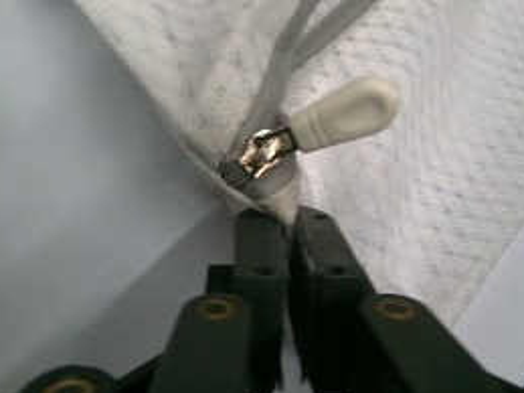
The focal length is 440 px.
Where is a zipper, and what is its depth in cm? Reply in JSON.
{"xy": [353, 114], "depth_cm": 8.6}
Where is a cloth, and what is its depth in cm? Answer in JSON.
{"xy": [510, 71], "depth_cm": 14.8}
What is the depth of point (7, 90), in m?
0.11
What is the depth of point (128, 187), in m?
0.11
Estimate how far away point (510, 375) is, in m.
0.12
